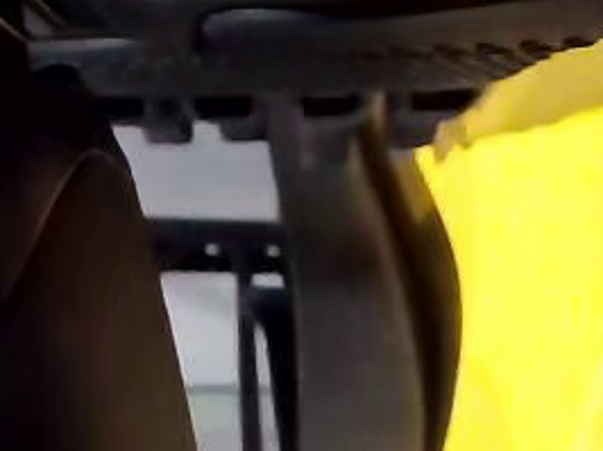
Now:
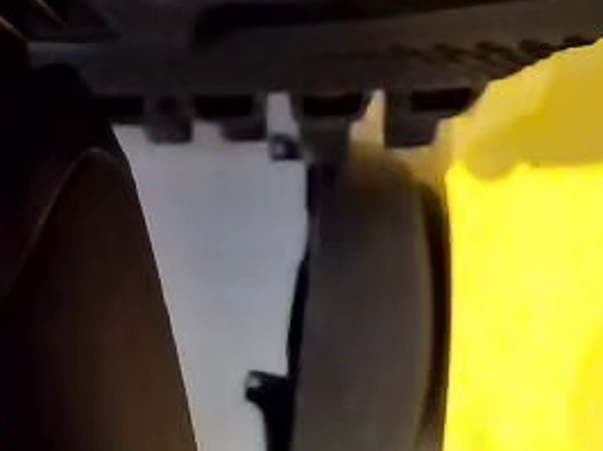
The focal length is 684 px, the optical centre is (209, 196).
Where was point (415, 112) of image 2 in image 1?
on the gripper
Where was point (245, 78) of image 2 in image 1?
on the gripper
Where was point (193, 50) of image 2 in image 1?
on the gripper
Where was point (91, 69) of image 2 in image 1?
on the gripper
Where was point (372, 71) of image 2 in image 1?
on the gripper
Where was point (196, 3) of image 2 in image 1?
on the gripper
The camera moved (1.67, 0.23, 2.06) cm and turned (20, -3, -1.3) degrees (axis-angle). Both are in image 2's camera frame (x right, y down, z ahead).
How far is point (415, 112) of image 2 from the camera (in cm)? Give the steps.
Match in image 1: it moves with the camera, so can't triangulate
Estimated depth ≈ 10.0 cm
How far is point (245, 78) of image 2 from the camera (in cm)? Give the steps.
Match in image 1: it moves with the camera, so can't triangulate
Estimated depth ≈ 8.5 cm
